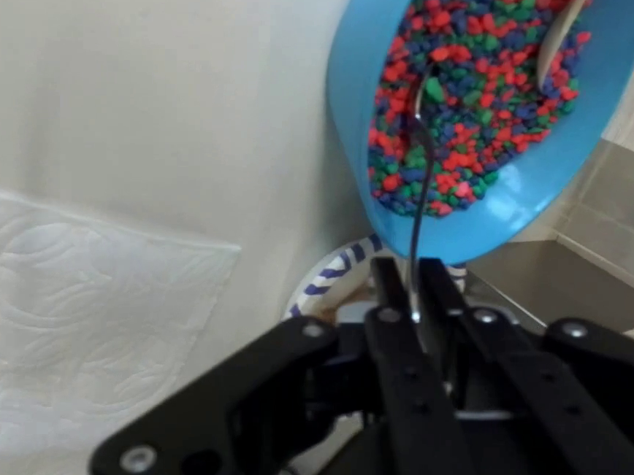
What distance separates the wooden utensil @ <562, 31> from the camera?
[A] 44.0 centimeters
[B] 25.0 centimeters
B
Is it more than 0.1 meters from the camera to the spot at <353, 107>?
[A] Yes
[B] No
A
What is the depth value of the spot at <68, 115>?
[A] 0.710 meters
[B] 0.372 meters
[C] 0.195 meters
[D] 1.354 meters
C
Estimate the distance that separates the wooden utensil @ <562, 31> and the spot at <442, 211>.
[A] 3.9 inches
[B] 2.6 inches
A
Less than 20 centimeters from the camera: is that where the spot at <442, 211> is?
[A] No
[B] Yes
A
